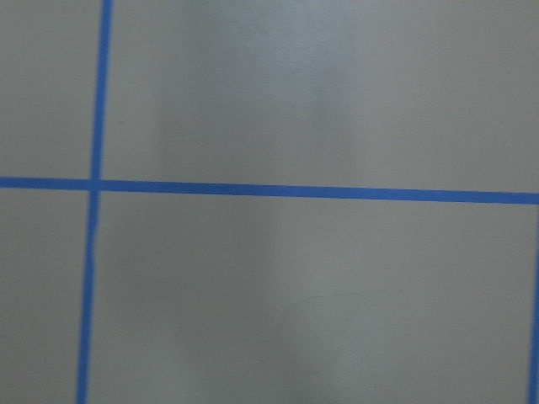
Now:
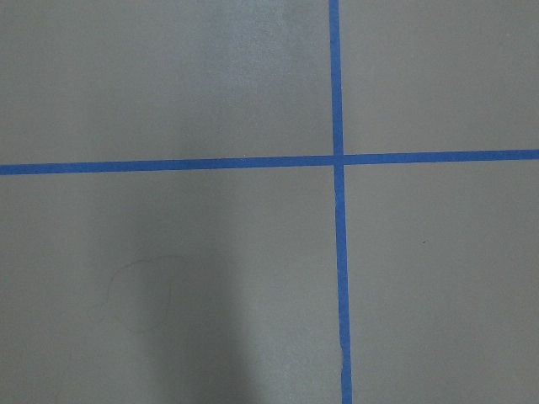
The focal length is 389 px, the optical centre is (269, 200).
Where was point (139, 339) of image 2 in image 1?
[276, 376]
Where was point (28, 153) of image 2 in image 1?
[166, 168]
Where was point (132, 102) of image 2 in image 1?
[282, 119]
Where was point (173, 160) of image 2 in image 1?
[323, 185]
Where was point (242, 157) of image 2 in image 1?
[399, 187]
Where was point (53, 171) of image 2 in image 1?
[193, 190]
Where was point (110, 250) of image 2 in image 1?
[250, 279]
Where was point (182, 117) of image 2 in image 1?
[336, 139]
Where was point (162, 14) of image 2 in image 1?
[320, 22]
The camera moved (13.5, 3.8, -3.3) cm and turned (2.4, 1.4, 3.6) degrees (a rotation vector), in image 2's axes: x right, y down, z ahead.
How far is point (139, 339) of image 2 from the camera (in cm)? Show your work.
In image 1: (276, 376)
Lens distortion: small
Without the rotation = (276, 376) rotated by (-2.4, -1.4, -3.6) degrees = (278, 395)
Shift in x = 278 − 139 = 139 px
Pixels from centre = 278 − 269 = 9 px
Depth = (focal length × move right − pixels from centre × move ahead) ÷ shift = (389 × 13.5 − 9 × (-3.3)) ÷ 139 = (5251.5 − (-29.7)) ÷ 139 = 5281.2 ÷ 139 = 38.0 cm
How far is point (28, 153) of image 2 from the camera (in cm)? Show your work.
In image 1: (166, 168)
Lens distortion: small
Without the rotation = (166, 168) rotated by (-2.4, -1.4, -3.6) degrees = (155, 191)
Shift in x = 155 − 28 = 127 px
Pixels from centre = 155 − 269 = -114 px
Depth = (focal length × move right − pixels from centre × move ahead) ÷ shift = (389 × 13.5 − (-114) × (-3.3)) ÷ 127 = (5251.5 − 376.2) ÷ 127 = 4875.3 ÷ 127 = 38.4 cm
